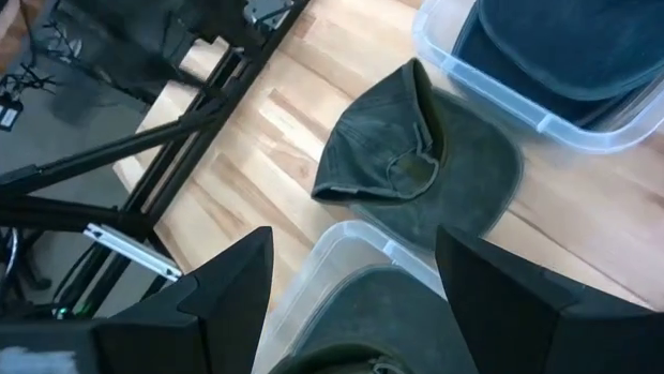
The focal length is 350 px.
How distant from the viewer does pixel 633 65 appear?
0.237 meters

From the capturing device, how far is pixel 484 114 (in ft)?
1.216

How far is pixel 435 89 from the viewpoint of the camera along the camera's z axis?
1.264 ft

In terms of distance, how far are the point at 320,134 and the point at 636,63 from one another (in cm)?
33.8

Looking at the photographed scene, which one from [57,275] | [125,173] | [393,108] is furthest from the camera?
[57,275]

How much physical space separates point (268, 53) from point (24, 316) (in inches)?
22.41

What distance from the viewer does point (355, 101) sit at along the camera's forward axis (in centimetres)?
45.5

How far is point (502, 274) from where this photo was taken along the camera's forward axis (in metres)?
0.076

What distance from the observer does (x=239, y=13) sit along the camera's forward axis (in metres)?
0.493

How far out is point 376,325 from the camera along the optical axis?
33.4 cm

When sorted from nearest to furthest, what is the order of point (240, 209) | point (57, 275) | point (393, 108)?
point (393, 108), point (240, 209), point (57, 275)

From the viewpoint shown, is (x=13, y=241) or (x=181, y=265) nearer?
(x=181, y=265)

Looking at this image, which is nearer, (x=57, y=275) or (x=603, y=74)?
(x=603, y=74)

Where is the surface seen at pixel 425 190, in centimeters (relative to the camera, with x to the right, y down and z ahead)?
(10.5, 0.4, 39.4)

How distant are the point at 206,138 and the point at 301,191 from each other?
0.667ft

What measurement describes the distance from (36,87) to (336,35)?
1356 mm

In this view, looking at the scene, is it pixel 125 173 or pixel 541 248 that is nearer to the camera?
pixel 541 248

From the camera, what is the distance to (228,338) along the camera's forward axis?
7.0 cm

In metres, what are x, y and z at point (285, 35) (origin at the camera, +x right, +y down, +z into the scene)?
(-0.075, -0.243, 0.554)

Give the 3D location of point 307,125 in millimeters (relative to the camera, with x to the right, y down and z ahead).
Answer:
(-35, -88, 503)

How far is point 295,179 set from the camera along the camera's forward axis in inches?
19.48

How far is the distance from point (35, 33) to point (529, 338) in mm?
1561

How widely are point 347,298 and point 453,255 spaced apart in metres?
0.235
